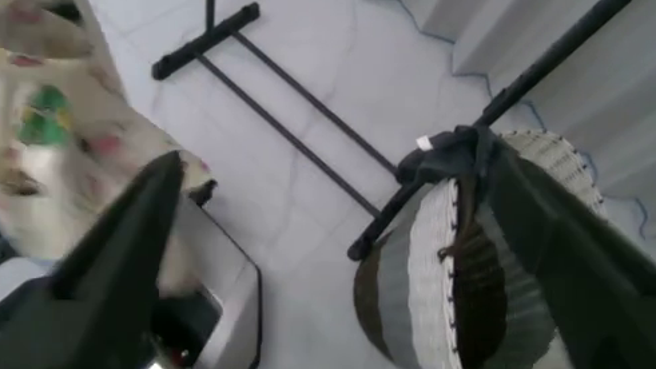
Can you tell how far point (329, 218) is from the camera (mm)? 1121 millimeters
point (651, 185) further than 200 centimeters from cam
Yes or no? no
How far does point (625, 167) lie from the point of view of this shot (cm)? 129.9 centimeters
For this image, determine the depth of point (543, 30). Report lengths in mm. 1218 millimeters
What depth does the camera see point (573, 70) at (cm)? 124.3 centimeters
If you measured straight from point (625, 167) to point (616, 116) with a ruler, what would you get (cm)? 16.3 centimeters
